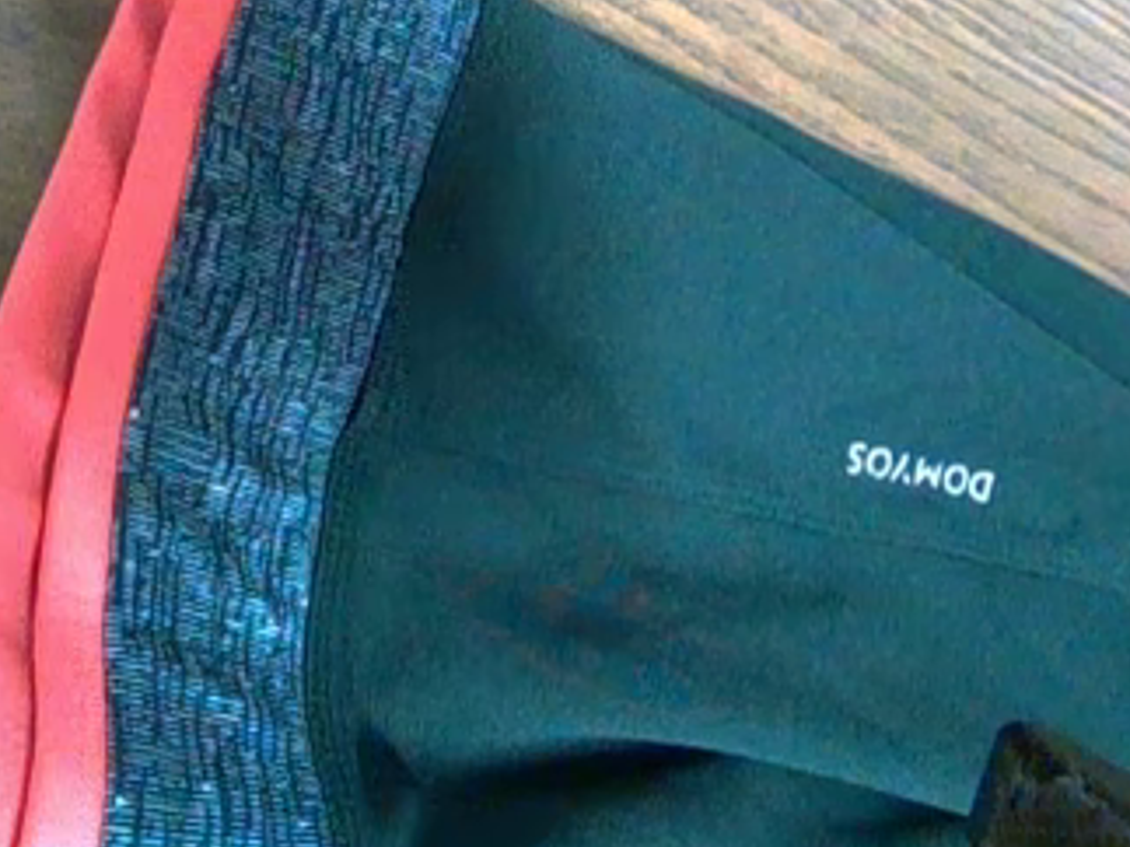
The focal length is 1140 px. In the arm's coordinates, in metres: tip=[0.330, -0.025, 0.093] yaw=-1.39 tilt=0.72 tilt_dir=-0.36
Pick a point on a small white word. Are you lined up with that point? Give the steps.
Small white word: pixel (879, 463)
Spot straight below the gripper: (196, 676)
Offset right in the image ≈ 0.152 m
Offset up in the image ≈ 0.037 m
Image right, in the arm's axes = (cos(yaw), sin(yaw)) = (cos(-1.39), sin(-1.39)) = (0.180, -0.984)
Image up, in the arm's axes = (-sin(yaw), cos(yaw)) = (0.984, 0.180)
Move = offset right * image right + offset up * image up = 0.152 * (0.180, -0.984) + 0.037 * (0.984, 0.180) = (0.064, -0.143) m
Goal = tip + move = (0.330, -0.025) + (0.064, -0.143) = (0.394, -0.168) m
Distance to move = sqrt(0.064^2 + (-0.143)^2) = 0.157 m
Lined up (within 0.02 m)? 0.157 >= 0.02, so no
